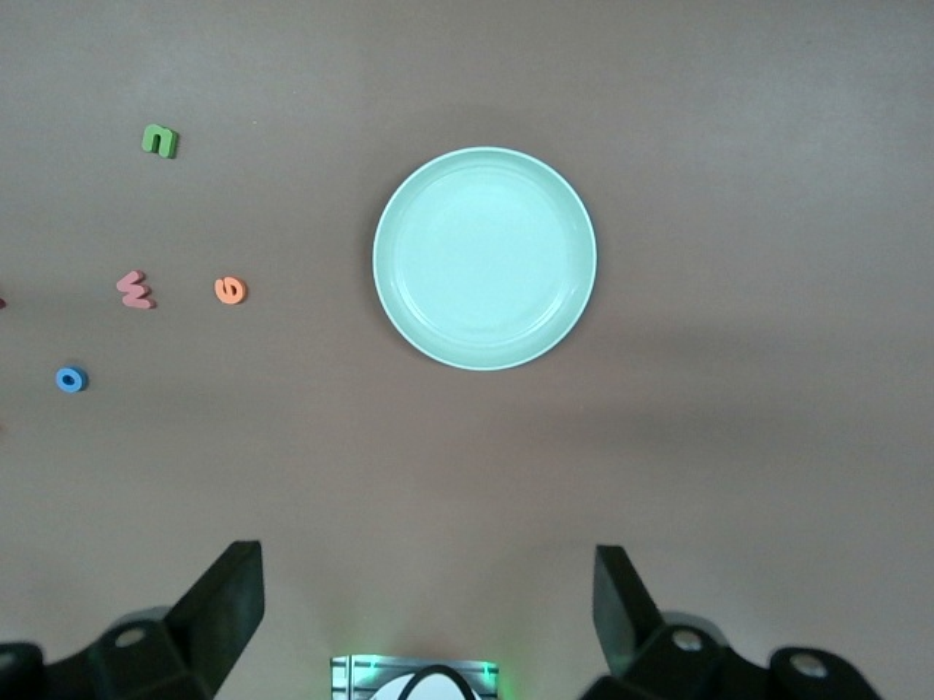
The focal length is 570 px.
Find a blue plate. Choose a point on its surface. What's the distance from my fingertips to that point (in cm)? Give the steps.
Where the fingertips would meet: pixel (433, 557), depth ≈ 16.4 cm
Blue plate: pixel (485, 247), depth ≈ 52.0 cm
Forward = object depth - fingertip depth = 52.0 - 16.4 = 35.6 cm
Right of the fingertips ≈ 2.4 cm
Down from the fingertips ≈ -15.6 cm
Distance = √(forward² + right² + down²) = √(35.6² + 2.4² + (-15.6)²) = 38.9 cm
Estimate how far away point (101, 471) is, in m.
0.584
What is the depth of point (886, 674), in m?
0.669
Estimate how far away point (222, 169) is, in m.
0.500
